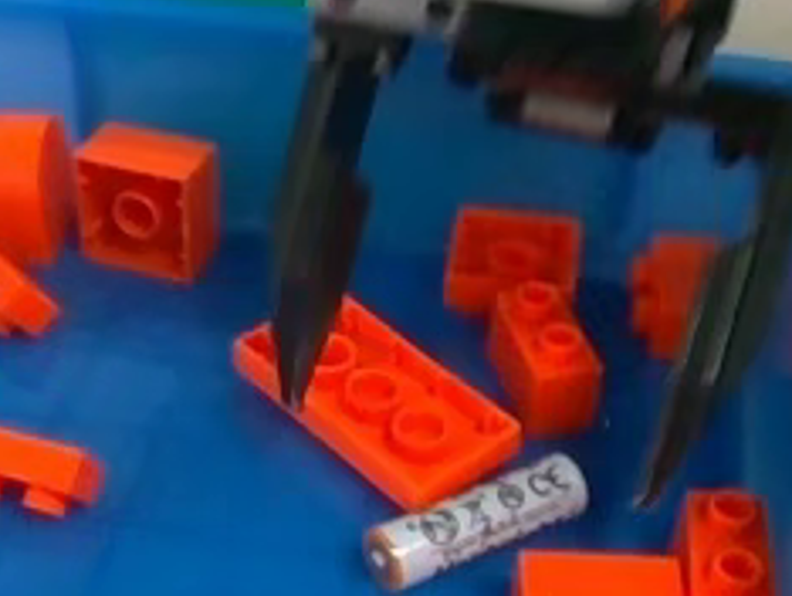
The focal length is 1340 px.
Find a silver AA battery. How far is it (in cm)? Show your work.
Position in the image: (502, 509)
Edge pixels: (371, 566), (584, 478)
Apparent span = sqrt((584 - 371)^2 + (566 - 478)^2) = 230 px
True span: about 4.7 cm
Depth = focal length * true span / apparent span = 1340 * 4.7 / 230 = 27.4 cm
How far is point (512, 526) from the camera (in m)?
0.268
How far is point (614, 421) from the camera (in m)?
0.298
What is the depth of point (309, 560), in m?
0.273
